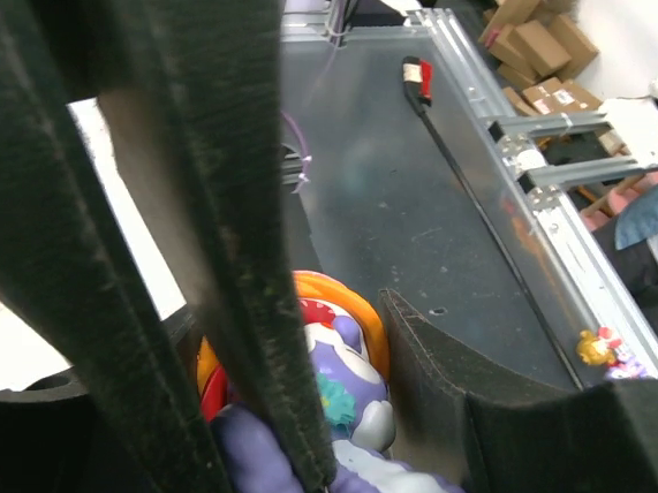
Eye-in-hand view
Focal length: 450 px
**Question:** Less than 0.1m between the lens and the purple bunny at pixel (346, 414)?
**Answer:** yes

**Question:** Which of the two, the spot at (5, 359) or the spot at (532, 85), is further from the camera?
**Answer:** The spot at (532, 85) is the farther one.

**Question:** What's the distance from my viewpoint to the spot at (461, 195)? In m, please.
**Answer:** I'd say 0.721m.

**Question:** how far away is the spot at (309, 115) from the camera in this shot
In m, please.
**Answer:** It's roughly 0.715m from the lens.

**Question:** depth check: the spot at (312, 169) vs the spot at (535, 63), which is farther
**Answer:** The spot at (535, 63) is further.

